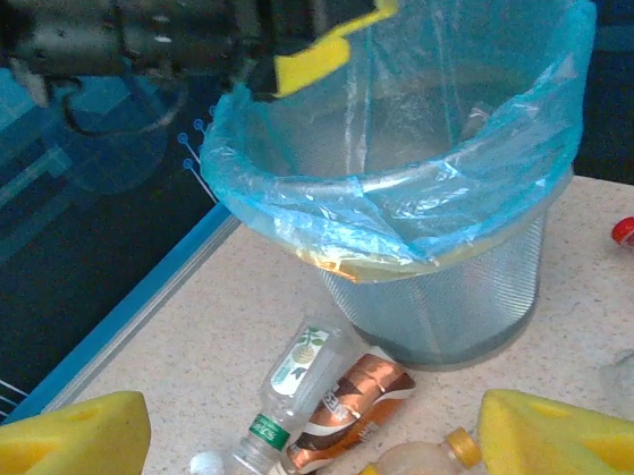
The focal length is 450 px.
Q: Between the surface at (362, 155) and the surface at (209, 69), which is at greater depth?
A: surface at (362, 155)
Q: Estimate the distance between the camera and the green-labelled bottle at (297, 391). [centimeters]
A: 43.3
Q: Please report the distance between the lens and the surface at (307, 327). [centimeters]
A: 47.6
